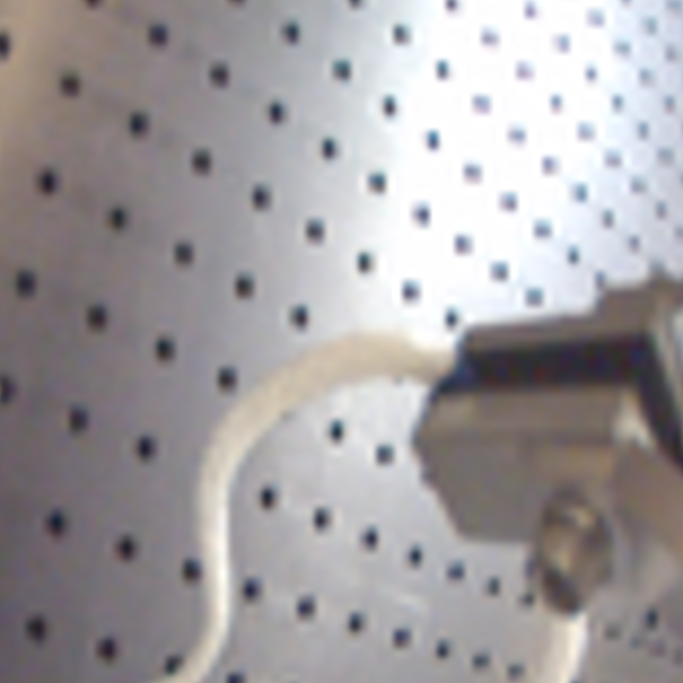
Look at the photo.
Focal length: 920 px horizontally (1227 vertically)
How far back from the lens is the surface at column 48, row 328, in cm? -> Depth: 26.4 centimeters.
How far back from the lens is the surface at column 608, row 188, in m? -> 0.453 meters or so.
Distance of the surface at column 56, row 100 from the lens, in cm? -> The surface at column 56, row 100 sits about 26.7 centimeters away.
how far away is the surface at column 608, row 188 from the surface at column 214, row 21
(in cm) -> About 23.2 centimeters.
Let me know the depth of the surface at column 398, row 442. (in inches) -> About 13.9 inches from the camera.
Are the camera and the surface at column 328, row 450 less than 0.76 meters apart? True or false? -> True
